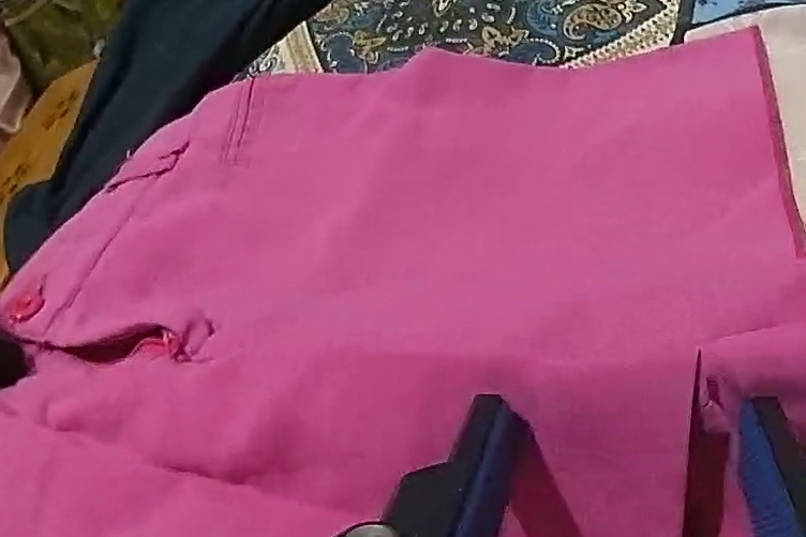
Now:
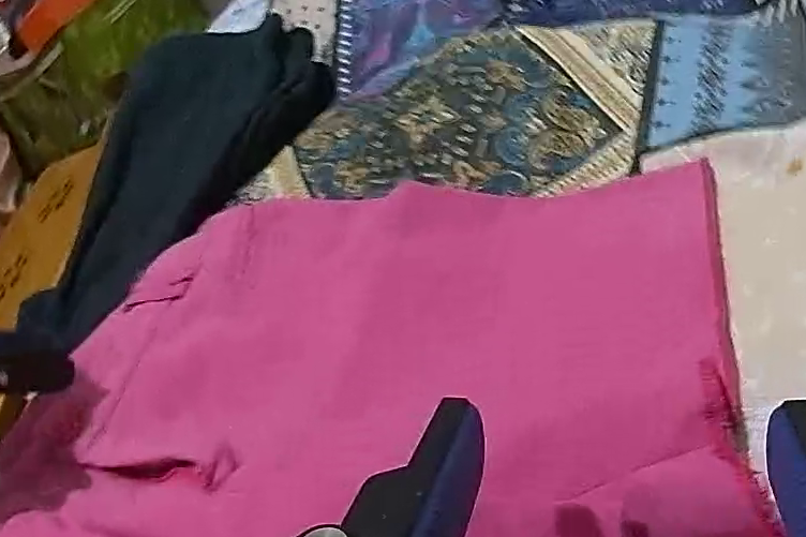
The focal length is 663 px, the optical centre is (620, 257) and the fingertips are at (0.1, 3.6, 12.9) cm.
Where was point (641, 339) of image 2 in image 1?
[687, 196]
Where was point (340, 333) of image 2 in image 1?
[344, 204]
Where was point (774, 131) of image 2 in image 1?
out of view
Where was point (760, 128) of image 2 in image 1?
out of view
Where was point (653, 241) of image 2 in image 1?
[701, 106]
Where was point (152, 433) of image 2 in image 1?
[122, 308]
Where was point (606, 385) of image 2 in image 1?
[646, 240]
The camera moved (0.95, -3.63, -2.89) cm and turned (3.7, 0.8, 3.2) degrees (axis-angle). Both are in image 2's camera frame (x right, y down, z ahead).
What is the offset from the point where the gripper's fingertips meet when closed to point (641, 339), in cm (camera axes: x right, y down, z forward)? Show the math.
Same point in image 1: (687, 196)
Lens distortion: small
Corrected for the turn = (687, 196) rotated by (-3.7, -0.8, -3.2) degrees = (675, 236)
Shift in y = 236 − 339 = -103 px
Pixels from centre = 236 − 257 = -21 px
Depth = (focal length × move down − pixels from centre × move ahead) ÷ shift = (663 × (-3.63) − (-21) × (-2.89)) ÷ (-103) = (-2406.69 − 60.69) ÷ (-103) = -2467.38 ÷ (-103) = 24.0 cm
Right of the camera = (x − centre x) × depth ÷ focal length = (641 − 620) × 24.0 ÷ 663 = 0.8 cm
Down from the camera = (y − centre y) × depth ÷ focal length = (339 − 257) × 24.0 ÷ 663 = 3.0 cm
Offset = (right, down, depth) − fingertips = (0.8, 3.0, 24.0) − (0.1, 3.6, 12.9) = (0.7, -0.6, 11.1) cm
Between the fingers? no
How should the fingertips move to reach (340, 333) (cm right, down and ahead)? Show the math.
Same point in image 1: (344, 204)
Lens distortion: too large to triangulate
Estimated depth ≈ 26.5 cm
Right of the camera ≈ -12.0 cm
Down from the camera ≈ 3.3 cm
Offset = (right, down, depth) − fingertips = (-12.0, 3.3, 26.5) − (0.1, 3.6, 12.9) = (-12.1, -0.3, 13.6) cm
Between the fingers? no
